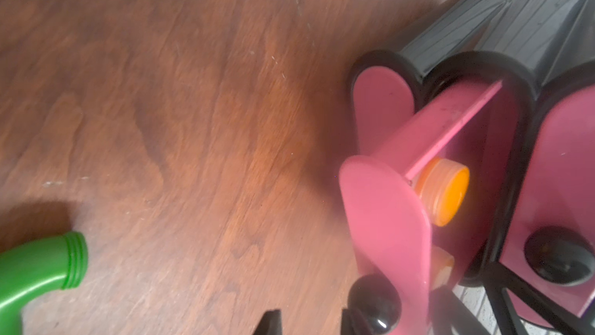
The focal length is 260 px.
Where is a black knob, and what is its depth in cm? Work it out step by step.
Pixel: (559, 253)
Edge pixels: (549, 281), (572, 230)
Apparent size = sqrt((572 - 549)^2 + (281 - 230)^2) = 56 px
Physical size: about 3.1 cm
Distance from the camera = focal length * physical size / apparent size = 260 * 3.1 / 56 = 14.4 cm
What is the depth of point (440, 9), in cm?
22.8
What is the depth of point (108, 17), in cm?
9.9
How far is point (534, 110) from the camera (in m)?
0.140
